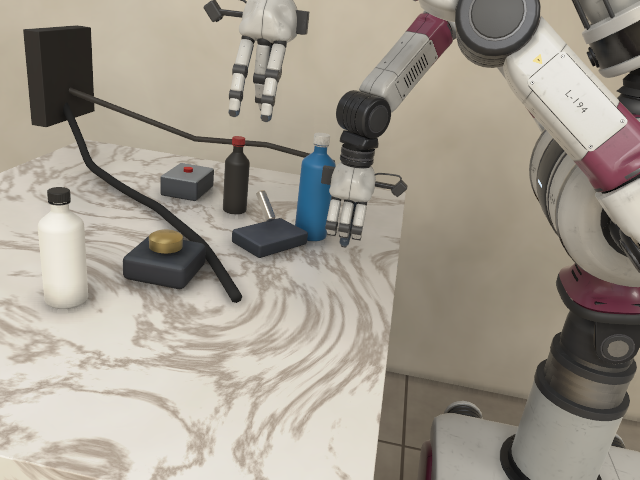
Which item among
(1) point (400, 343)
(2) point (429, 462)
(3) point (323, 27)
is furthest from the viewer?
(1) point (400, 343)

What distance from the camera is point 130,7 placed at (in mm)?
1924

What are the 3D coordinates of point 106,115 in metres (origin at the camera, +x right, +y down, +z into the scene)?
(-0.784, -0.457, 2.090)

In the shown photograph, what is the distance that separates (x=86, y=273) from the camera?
0.869 m

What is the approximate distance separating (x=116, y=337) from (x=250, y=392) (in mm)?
221

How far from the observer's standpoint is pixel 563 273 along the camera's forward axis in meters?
1.017

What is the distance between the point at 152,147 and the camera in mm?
2108

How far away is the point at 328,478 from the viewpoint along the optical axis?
0.621 m

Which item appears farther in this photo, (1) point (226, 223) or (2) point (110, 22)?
(2) point (110, 22)

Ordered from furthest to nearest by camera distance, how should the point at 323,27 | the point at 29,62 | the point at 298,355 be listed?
the point at 323,27 → the point at 29,62 → the point at 298,355

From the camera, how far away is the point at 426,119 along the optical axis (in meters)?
1.898

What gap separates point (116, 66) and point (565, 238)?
171.9cm

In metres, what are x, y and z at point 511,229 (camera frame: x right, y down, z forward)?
(0.671, -0.037, 1.993)

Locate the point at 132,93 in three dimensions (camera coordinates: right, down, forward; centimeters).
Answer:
(-67.2, -52.5, 204.0)

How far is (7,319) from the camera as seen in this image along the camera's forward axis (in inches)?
32.18

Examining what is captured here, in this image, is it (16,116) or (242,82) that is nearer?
(242,82)

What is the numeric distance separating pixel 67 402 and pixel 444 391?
5.864 feet

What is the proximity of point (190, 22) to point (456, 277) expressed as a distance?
1292 mm

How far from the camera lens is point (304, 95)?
193.7 centimetres

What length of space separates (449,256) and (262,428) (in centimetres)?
150.3

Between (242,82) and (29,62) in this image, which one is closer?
(242,82)

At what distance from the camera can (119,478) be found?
1.932 ft

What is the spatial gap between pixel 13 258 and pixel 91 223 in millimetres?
190
